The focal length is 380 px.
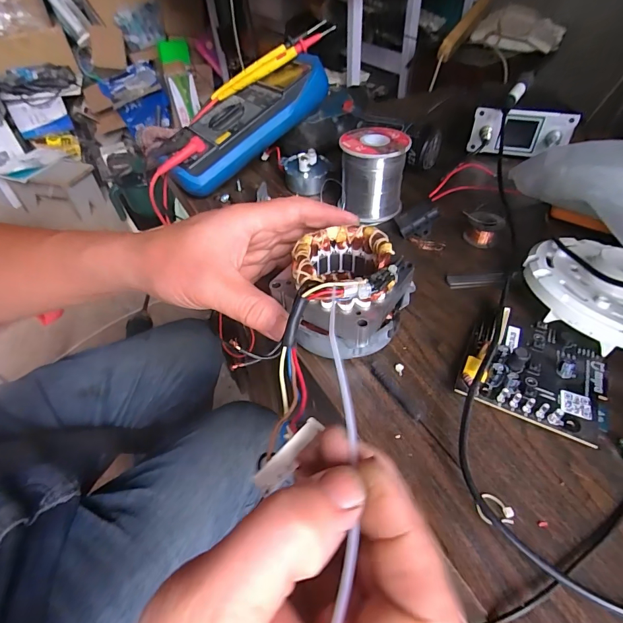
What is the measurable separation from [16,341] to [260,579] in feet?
4.891

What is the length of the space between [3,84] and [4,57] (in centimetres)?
18.5

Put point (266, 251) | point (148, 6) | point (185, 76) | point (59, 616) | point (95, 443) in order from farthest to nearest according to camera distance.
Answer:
point (148, 6)
point (185, 76)
point (95, 443)
point (59, 616)
point (266, 251)

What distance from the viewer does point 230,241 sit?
0.240 metres

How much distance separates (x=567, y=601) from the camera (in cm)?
15.9

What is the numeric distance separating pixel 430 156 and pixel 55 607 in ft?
1.794

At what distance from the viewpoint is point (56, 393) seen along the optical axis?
18.27 inches

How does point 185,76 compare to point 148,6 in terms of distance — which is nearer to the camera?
point 185,76

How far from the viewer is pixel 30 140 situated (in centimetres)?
191.4

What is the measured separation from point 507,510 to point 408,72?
52.34 inches

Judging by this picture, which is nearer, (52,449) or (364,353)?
(364,353)

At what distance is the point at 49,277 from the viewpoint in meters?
0.257

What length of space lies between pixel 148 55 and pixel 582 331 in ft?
8.512

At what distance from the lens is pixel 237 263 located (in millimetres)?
244

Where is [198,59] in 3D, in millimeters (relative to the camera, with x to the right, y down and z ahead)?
(-619, -1380, 2070)

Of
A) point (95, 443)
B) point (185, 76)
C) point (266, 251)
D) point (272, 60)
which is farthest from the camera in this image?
point (185, 76)

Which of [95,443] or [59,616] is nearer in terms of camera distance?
[59,616]

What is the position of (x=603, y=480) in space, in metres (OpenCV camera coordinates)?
(0.149, 0.086, 0.193)

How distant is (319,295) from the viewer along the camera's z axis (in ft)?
0.672

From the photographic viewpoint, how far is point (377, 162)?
1.047 feet

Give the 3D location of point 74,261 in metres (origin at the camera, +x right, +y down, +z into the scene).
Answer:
(-0.156, -0.033, 0.250)

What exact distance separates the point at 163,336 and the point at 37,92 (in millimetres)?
2140

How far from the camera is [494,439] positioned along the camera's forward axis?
0.209 meters
